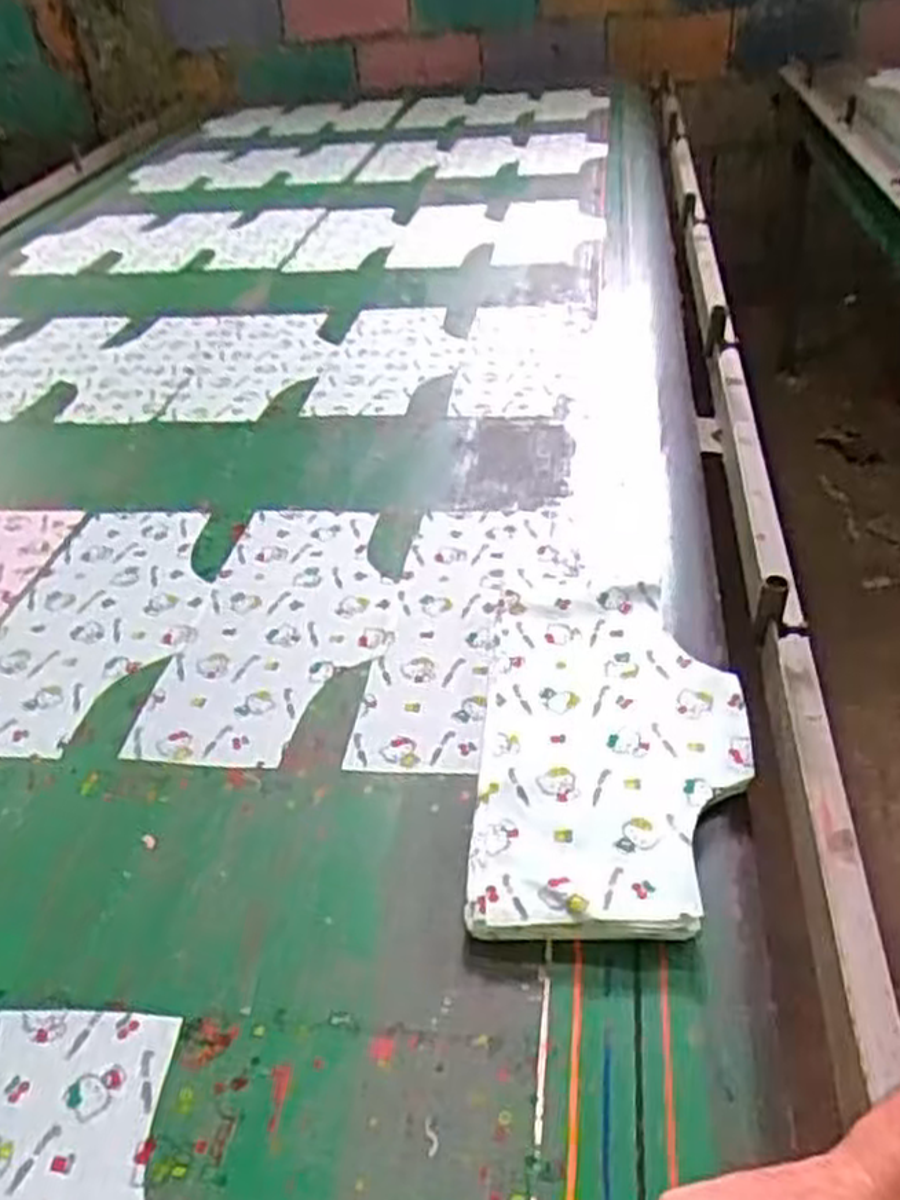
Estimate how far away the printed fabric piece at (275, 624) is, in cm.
82.5
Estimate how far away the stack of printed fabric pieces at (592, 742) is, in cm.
67.6
